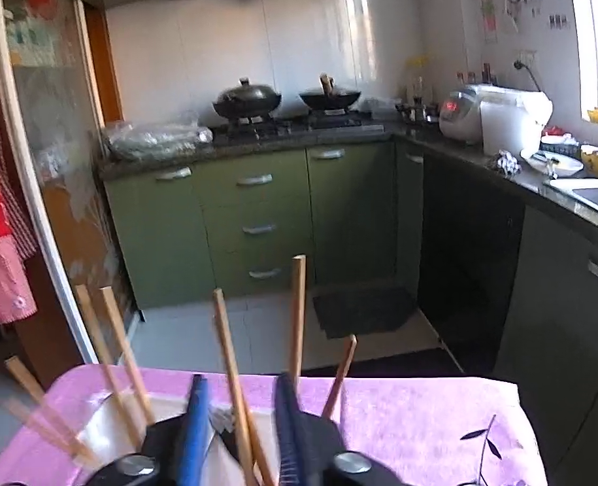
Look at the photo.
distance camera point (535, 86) Looks like 1.373 m.
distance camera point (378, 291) Looks like 1.967 m.
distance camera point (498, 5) Looks like 1.427 m.
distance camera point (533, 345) Looks like 0.901 m.
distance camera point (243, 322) Looks like 1.826 m.
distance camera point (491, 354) Looks like 1.130 m.
